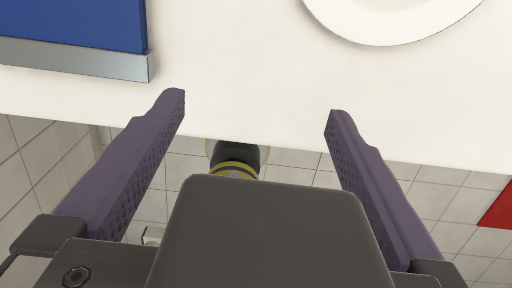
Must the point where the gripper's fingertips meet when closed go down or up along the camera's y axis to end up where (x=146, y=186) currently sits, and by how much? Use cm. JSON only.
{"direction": "down", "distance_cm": 3.4}

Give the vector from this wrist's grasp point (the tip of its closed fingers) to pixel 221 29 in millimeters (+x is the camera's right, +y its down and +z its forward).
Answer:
(-34, -95, 123)

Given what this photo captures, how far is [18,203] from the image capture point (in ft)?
2.98

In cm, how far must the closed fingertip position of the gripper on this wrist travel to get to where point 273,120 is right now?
17.8

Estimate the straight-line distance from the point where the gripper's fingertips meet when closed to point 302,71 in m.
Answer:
0.16

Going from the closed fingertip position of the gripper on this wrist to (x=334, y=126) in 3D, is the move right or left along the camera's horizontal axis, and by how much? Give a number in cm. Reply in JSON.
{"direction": "right", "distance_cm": 4.0}

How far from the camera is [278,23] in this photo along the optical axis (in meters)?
0.29

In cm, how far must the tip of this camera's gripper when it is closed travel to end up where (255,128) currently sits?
18.3

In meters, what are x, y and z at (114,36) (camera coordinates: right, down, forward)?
(-0.133, -0.101, 0.278)

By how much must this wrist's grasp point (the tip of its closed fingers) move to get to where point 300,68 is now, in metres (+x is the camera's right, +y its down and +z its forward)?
(0.046, -0.062, 0.143)

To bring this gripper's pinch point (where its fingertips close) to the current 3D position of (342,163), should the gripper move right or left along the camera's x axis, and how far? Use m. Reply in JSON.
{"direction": "right", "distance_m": 0.039}

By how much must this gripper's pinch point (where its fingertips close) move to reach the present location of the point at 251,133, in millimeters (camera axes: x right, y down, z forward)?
(-6, 5, 186)

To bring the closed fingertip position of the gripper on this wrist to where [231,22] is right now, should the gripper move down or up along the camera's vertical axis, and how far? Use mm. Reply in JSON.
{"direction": "up", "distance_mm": 101}

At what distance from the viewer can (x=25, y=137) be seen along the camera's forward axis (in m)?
0.90

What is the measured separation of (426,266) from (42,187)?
4.012 feet

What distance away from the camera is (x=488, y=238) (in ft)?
5.62

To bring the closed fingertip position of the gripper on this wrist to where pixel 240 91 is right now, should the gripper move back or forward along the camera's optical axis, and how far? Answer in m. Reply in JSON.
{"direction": "forward", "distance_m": 0.158}

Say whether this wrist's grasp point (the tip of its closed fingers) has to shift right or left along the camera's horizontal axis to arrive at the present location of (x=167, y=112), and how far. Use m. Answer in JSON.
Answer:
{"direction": "left", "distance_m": 0.041}

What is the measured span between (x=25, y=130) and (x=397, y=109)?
1.03 metres
